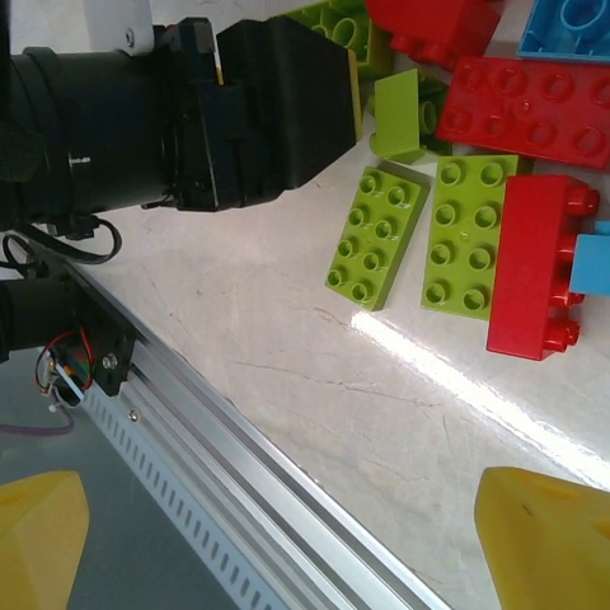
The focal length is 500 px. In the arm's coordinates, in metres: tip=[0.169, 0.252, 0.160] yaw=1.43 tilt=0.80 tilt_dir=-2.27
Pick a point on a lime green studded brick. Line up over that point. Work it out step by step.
Lime green studded brick: at (388, 202)
Spot straight below the gripper: (521, 369)
Gap right in the picture: about -0.054 m
Gap up in the picture: about 0.072 m
Picture right, in the arm's axes = (cos(yaw), sin(yaw)) = (cos(1.43), sin(1.43)) = (0.140, 0.990)
Picture up, in the arm's axes = (-sin(yaw), cos(yaw)) = (-0.990, 0.140)
Move = gap right * picture right + gap up * picture up = -0.054 * (0.140, 0.990) + 0.072 * (-0.990, 0.140) = (-0.079, -0.043) m
Target = tip + move = (0.169, 0.252) + (-0.079, -0.043) = (0.090, 0.209) m
Length of the move = sqrt((-0.079)^2 + (-0.043)^2) = 0.090 m
Lined up already (within 0.02 m)? 0.090 >= 0.02, so no
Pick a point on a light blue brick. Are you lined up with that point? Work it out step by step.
Light blue brick: at (566, 31)
Spot straight below the gripper: (521, 369)
Gap right in the picture: about 0.019 m
Gap up in the picture: about 0.123 m
Picture right, in the arm's axes = (cos(yaw), sin(yaw)) = (cos(1.43), sin(1.43)) = (0.140, 0.990)
Picture up, in the arm's axes = (-sin(yaw), cos(yaw)) = (-0.990, 0.140)
Move = gap right * picture right + gap up * picture up = 0.019 * (0.140, 0.990) + 0.123 * (-0.990, 0.140) = (-0.119, 0.036) m
Target = tip + move = (0.169, 0.252) + (-0.119, 0.036) = (0.050, 0.288) m
Length of the move = sqrt((-0.119)^2 + 0.036^2) = 0.124 m
Lined up (within 0.02 m)? 0.124 >= 0.02, so no
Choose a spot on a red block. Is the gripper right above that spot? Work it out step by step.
Red block: at (566, 113)
Spot straight below the gripper: (521, 369)
Gap right in the picture: about 0.019 m
Gap up in the picture: about 0.095 m
Picture right, in the arm's axes = (cos(yaw), sin(yaw)) = (cos(1.43), sin(1.43)) = (0.140, 0.990)
Picture up, in the arm's axes = (-sin(yaw), cos(yaw)) = (-0.990, 0.140)
Move = gap right * picture right + gap up * picture up = 0.019 * (0.140, 0.990) + 0.095 * (-0.990, 0.140) = (-0.091, 0.032) m
Target = tip + move = (0.169, 0.252) + (-0.091, 0.032) = (0.078, 0.284) m
Length of the move = sqrt((-0.091)^2 + 0.032^2) = 0.096 m
Lined up (within 0.02 m)? 0.096 >= 0.02, so no
